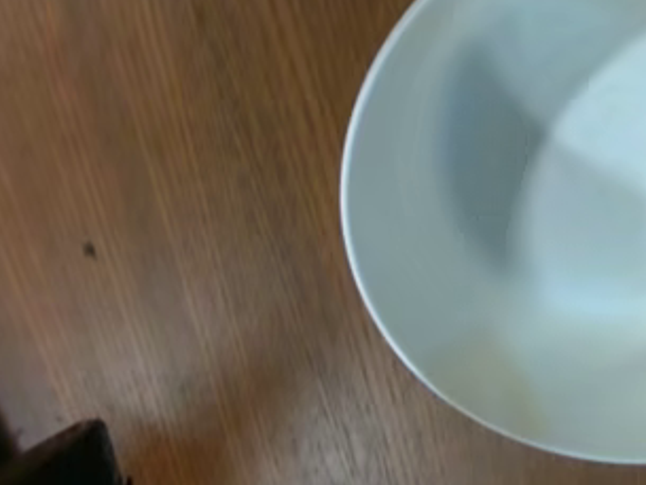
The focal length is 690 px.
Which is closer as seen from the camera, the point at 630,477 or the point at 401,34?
the point at 401,34

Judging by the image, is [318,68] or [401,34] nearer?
[401,34]

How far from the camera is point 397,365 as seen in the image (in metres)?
0.209

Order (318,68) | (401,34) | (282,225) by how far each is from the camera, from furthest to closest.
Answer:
(282,225)
(318,68)
(401,34)

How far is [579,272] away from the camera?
0.175 m

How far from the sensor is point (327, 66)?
0.173 m

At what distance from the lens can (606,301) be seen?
175 mm

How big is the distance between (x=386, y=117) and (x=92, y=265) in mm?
108

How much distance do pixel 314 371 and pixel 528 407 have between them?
77 millimetres

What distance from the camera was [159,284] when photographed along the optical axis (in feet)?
0.712

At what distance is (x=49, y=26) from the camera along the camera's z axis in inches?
7.41

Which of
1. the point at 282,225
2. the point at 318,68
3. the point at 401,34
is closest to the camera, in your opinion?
the point at 401,34

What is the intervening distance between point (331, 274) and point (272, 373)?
4.2 cm

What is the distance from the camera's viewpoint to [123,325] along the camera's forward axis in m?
0.228

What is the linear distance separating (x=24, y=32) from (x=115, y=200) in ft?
0.159

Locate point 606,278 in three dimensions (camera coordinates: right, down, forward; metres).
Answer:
(0.075, 0.010, 0.174)

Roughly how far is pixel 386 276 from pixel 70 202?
0.339ft

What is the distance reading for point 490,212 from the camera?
178 millimetres

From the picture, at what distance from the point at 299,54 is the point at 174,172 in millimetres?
50

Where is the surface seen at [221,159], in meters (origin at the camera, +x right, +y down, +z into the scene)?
(-0.026, -0.022, 0.193)

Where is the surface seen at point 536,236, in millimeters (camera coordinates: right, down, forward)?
(56, -2, 176)

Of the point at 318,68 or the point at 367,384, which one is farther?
the point at 367,384

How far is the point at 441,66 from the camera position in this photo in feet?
0.535
